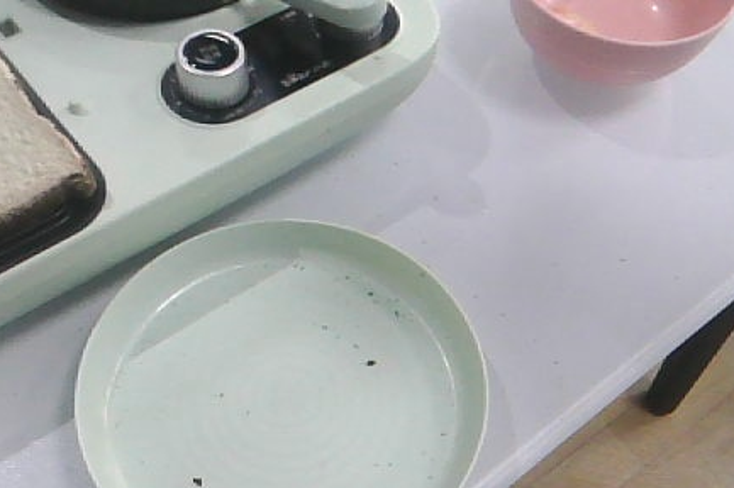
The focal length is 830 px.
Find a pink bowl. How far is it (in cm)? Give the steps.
Pixel: (600, 41)
Edges: (528, 42), (709, 42)
Size in the image = 709 - 528 = 181 px
Physical size ≈ 9.7 cm
Distance from the camera = focal length × physical size / size in the image = 830 × 9.7 / 181 = 44.5 cm
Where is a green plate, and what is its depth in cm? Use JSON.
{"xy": [283, 373], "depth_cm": 39.7}
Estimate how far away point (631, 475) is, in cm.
124.3
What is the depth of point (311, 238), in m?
0.42
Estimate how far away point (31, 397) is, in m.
0.39
